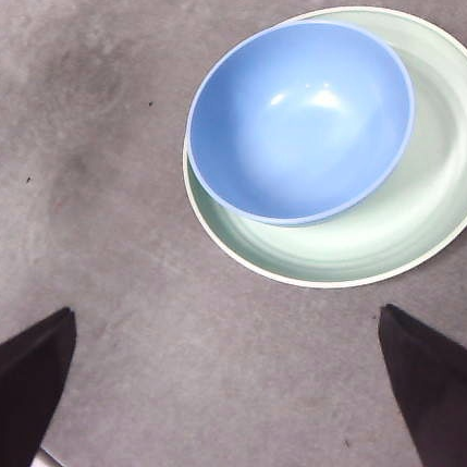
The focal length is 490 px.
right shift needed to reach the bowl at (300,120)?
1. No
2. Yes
2
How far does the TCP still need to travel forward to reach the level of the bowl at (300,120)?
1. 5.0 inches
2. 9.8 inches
2
